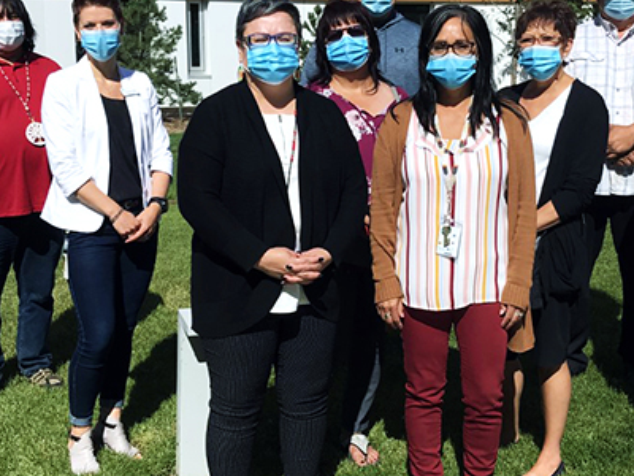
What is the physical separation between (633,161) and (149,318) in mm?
3965

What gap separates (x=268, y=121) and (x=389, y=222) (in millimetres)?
659

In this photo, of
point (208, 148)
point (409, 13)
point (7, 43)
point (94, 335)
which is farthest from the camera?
point (409, 13)

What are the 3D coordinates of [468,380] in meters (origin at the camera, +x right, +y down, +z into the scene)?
(0.64, 0.60, 3.91)

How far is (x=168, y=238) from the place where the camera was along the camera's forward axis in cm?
1047

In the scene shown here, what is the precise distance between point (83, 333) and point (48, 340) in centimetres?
207

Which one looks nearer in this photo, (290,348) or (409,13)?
(290,348)

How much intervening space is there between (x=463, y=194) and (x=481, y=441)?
1.09 metres

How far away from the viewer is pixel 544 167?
168 inches

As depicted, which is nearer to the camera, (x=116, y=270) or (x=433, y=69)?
(x=433, y=69)

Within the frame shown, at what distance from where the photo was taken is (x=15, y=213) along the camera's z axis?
5.43 meters

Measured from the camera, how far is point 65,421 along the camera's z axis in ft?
17.4

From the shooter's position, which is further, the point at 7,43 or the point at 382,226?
the point at 7,43

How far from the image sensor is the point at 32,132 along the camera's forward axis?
546 cm

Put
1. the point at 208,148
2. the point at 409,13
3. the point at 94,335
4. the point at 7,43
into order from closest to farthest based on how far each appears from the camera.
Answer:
the point at 208,148 → the point at 94,335 → the point at 7,43 → the point at 409,13

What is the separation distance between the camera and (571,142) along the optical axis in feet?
13.6

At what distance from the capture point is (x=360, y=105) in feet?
14.5

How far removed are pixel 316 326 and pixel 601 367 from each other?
2.94 metres

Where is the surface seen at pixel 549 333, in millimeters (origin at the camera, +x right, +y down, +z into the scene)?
(1112, 460, 4381)

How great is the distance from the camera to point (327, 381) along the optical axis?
12.9 feet

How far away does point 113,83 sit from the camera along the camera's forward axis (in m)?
4.57

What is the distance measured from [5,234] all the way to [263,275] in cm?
247

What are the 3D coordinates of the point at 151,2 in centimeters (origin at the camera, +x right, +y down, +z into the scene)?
(-389, -554, 2204)
